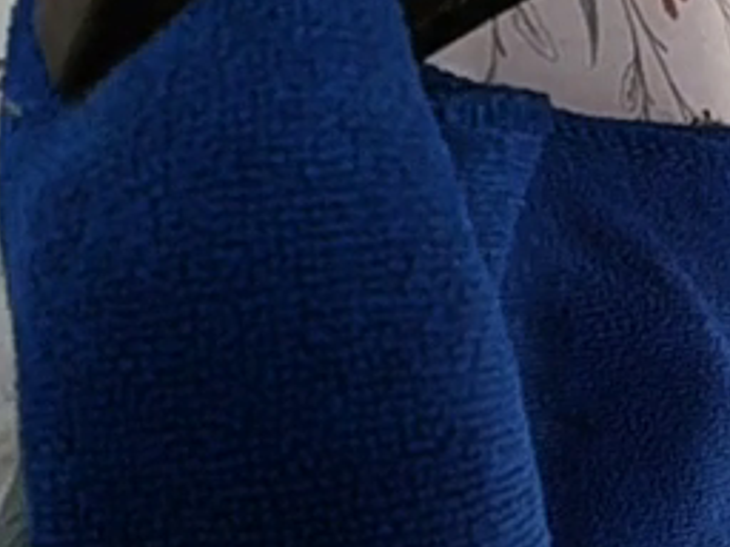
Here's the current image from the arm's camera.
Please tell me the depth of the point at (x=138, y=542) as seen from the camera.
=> Around 75 millimeters.
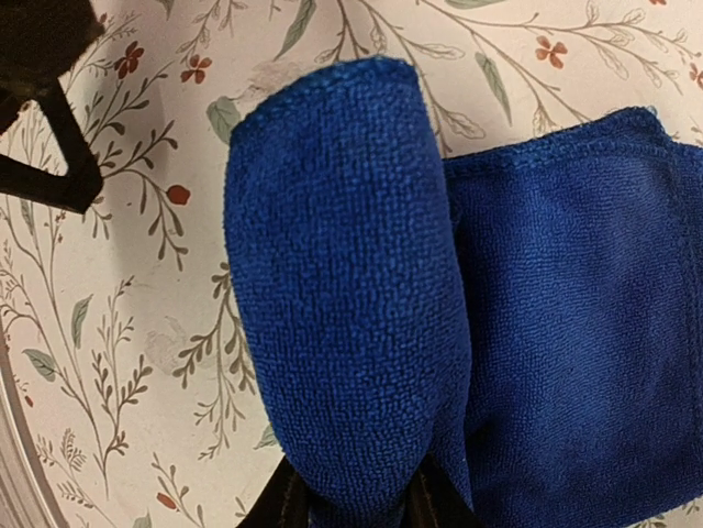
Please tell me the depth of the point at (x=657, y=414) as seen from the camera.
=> Around 91 millimeters.
